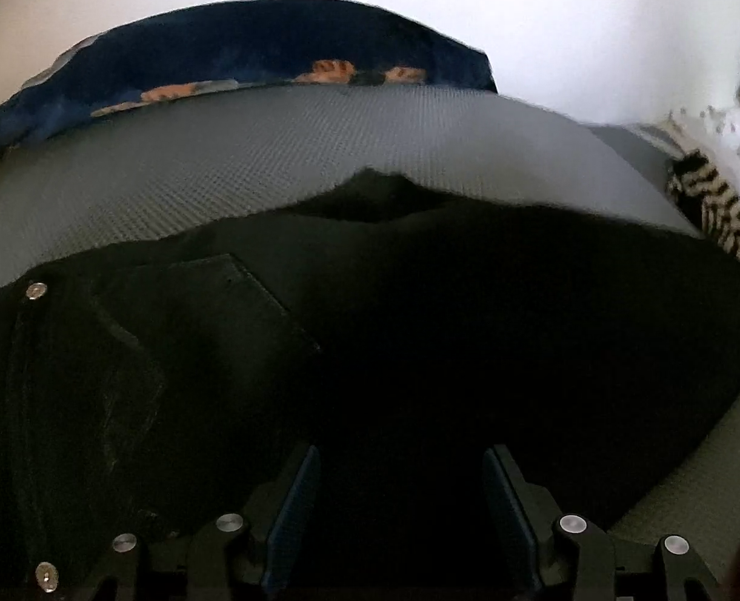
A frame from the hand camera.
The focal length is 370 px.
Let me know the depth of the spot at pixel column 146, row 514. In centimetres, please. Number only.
9.0

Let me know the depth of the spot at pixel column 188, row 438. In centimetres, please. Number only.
11.0

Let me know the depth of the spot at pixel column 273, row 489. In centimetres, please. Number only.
8.4

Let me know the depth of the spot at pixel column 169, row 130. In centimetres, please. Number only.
28.5

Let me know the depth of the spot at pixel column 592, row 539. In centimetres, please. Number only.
5.7

